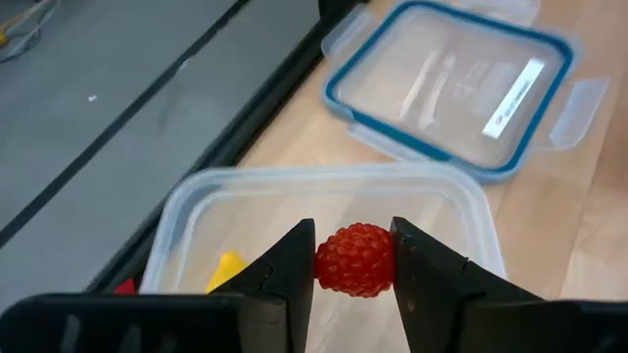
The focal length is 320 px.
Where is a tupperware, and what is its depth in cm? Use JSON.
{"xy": [234, 207], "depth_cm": 24.2}
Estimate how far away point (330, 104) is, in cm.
27.2
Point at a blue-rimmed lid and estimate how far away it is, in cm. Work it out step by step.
Position in the image: (447, 82)
Edges: (369, 39), (541, 119)
Size in the image = √((541 - 369)² + (119 - 39)²) = 190 px
True size ≈ 16.3 cm
Distance = focal length · true size / size in the image = 320 · 16.3 / 190 = 27.5 cm
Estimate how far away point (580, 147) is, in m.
0.23
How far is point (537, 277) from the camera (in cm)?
19.7
